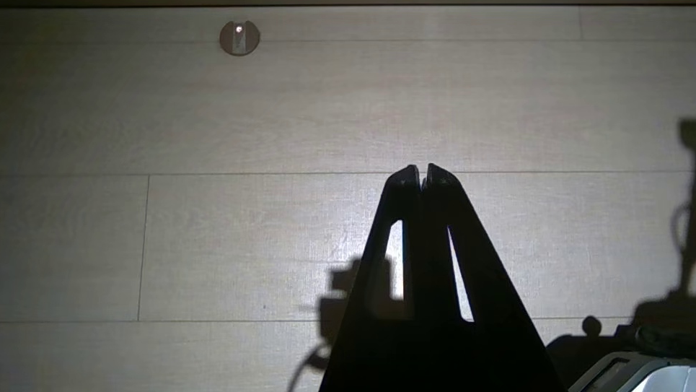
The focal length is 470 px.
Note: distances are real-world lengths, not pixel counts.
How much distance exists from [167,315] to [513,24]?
63.6 cm

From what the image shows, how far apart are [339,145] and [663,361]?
45.3 centimetres

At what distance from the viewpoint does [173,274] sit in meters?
0.66

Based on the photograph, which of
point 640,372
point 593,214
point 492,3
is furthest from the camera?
point 492,3

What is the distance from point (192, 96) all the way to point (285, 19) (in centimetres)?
17.4

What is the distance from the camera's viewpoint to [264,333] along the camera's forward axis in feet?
2.09

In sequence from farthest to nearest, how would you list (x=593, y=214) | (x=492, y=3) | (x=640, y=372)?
(x=492, y=3) → (x=593, y=214) → (x=640, y=372)

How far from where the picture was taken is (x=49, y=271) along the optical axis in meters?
0.67

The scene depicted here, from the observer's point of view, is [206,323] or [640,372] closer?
[640,372]

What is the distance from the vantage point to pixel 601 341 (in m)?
0.60

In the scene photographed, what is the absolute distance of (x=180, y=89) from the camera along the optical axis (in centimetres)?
69.3

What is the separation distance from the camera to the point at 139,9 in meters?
0.71

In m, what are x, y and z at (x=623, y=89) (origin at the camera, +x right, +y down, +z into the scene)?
(0.396, -0.152, 0.645)

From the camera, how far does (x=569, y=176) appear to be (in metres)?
0.63

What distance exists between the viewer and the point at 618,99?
2.112 feet

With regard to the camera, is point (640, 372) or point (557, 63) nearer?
point (640, 372)

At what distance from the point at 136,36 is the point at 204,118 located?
0.16 m

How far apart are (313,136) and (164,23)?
0.28 m

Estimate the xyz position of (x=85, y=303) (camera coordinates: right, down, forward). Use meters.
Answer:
(-0.354, 0.146, 0.659)

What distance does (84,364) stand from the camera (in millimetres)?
646

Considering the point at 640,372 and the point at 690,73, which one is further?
the point at 690,73

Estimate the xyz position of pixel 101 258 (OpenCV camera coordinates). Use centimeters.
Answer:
(-33.6, 8.6, 66.7)

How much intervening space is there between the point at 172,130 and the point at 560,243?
0.56 m
